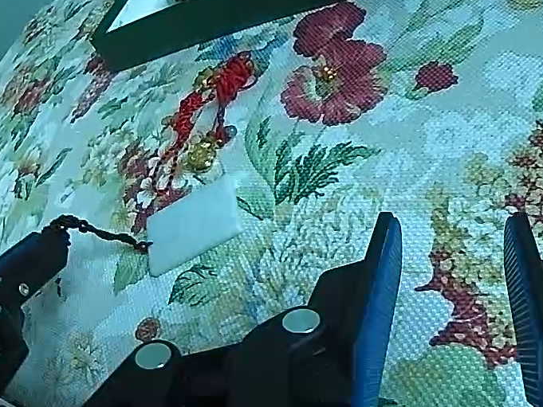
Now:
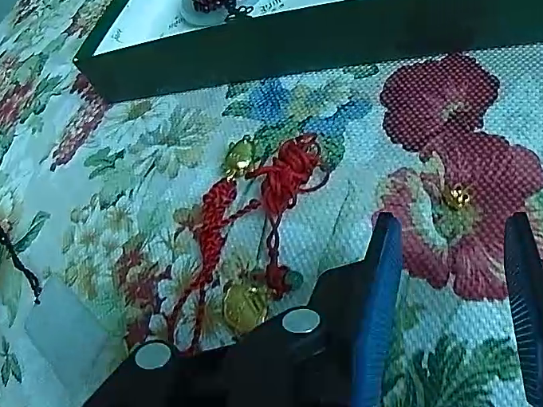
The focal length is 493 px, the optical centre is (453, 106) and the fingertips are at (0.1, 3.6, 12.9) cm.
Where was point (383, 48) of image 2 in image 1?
[298, 5]
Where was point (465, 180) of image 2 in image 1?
[337, 65]
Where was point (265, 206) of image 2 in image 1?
[217, 97]
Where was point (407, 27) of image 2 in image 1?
out of view
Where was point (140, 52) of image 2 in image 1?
[140, 25]
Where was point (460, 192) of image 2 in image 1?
[333, 72]
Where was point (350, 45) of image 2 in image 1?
[277, 3]
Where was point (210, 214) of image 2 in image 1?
[184, 112]
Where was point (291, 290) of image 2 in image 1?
[230, 139]
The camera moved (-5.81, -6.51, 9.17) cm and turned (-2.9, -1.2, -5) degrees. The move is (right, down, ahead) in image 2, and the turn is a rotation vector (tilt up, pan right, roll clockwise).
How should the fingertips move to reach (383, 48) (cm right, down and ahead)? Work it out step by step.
Same point in image 1: (298, 5)
Lens distortion: too large to triangulate
Estimated depth ≈ 20.5 cm
Right of the camera = (x - centre x) · depth / focal length = (383 - 453) · 20.5 / 493 = -2.9 cm
Down from the camera = (y - centre y) · depth / focal length = (48 - 106) · 20.5 / 493 = -2.4 cm
Offset = (right, down, depth) - fingertips = (-2.9, -2.4, 20.5) - (0.1, 3.6, 12.9) = (-3.0, -6.0, 7.6) cm
Between the fingers? no
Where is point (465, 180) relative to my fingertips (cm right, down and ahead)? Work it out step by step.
Same point in image 1: (337, 65)
Lens distortion: small
Corrected for the turn = (337, 65) rotated by (2.9, 1.2, 5) degrees = (352, 30)
Shift in y = 30 - 180 = -150 px
Pixels from centre = 30 - 106 = -76 px
Depth = (focal length · move down - pixels from centre · move ahead) / shift = (493 · (-6.51) - (-76) · 9.17) / (-150) = (-3209.43 - (-696.92)) / (-150) = -2512.51 / (-150) = 16.8 cm
Right of the camera = (x - centre x) · depth / focal length = (465 - 453) · 16.8 / 493 = 0.4 cm
Down from the camera = (y - centre y) · depth / focal length = (180 - 106) · 16.8 / 493 = 2.5 cm
Offset = (right, down, depth) - fingertips = (0.4, 2.5, 16.8) - (0.1, 3.6, 12.9) = (0.3, -1.1, 3.9) cm
Between the fingers? no
